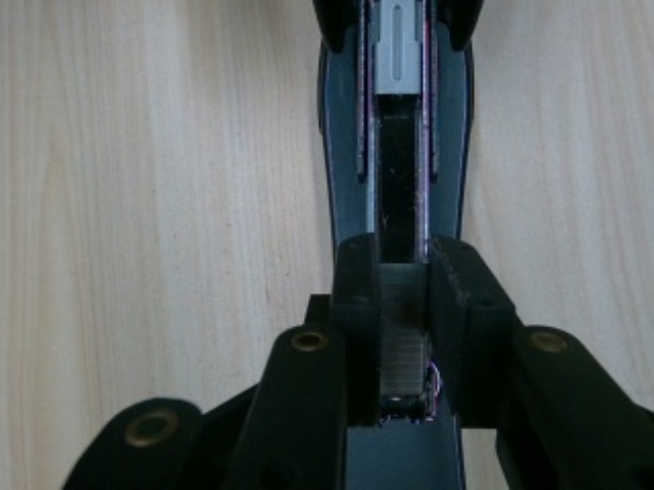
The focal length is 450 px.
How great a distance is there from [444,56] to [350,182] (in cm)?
5.3

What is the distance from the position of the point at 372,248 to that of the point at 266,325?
0.257ft

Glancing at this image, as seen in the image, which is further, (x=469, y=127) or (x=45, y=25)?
(x=45, y=25)

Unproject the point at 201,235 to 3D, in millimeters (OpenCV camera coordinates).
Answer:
(-46, -3, 169)

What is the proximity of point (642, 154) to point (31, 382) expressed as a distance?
23.8 cm

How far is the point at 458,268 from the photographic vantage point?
8.6 centimetres

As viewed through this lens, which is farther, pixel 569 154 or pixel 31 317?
pixel 31 317

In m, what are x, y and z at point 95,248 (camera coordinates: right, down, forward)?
(-0.087, 0.001, 0.174)

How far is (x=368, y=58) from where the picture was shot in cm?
12.4

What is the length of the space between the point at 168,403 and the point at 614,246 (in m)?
0.15

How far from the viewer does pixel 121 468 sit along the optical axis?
0.05 m

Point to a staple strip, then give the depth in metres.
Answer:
(401, 354), 0.101 metres

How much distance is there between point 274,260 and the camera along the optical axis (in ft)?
0.54

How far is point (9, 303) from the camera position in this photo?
0.18m

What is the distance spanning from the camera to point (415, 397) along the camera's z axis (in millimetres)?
103

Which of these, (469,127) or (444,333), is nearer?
(444,333)

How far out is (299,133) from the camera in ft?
0.55

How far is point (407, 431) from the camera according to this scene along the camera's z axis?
134 millimetres
